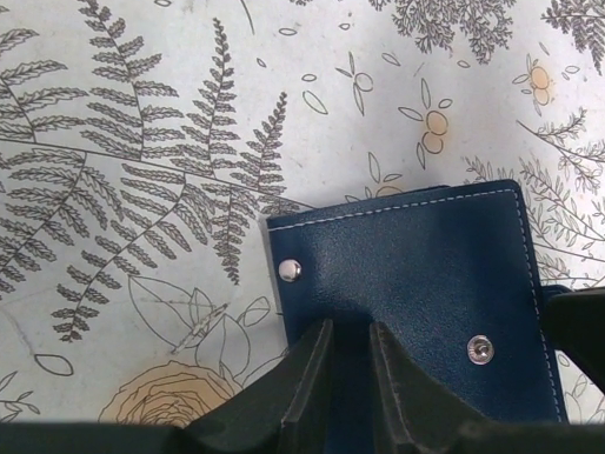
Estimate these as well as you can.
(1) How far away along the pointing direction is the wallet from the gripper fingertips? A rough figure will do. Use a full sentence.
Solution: Measured along the approach axis, the fingertips are short of the wallet by 2 cm.
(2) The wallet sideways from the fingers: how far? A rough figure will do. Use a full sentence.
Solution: In the left-right direction, the wallet is displaced from the claw by 2 cm to the right.
